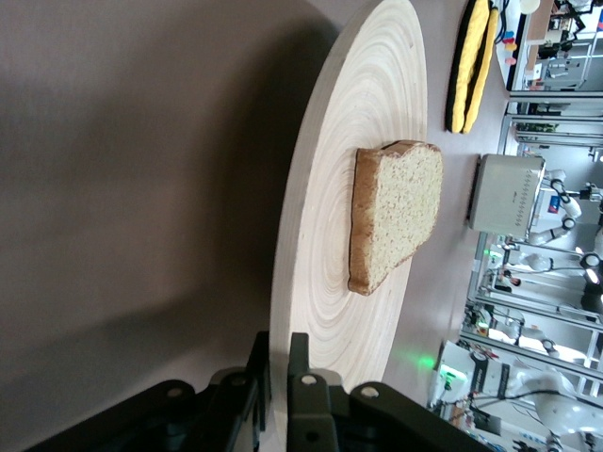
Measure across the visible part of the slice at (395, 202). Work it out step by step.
True size ≈ 9.9 cm
Endpoints: (390, 272), (401, 141)
Size in pixels = sqrt((401 - 390)^2 + (272 - 141)^2) = 131 px
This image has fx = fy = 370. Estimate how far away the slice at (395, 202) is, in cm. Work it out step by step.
Depth = focal length * true size / size in pixels = 370 * 9.9 / 131 = 28.0 cm
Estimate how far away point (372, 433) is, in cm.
10.5
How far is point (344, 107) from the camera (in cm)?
20.4
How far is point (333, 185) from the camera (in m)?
0.214
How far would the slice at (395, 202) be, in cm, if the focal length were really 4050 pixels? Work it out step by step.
Depth = focal length * true size / size in pixels = 4050 * 9.9 / 131 = 306.1 cm
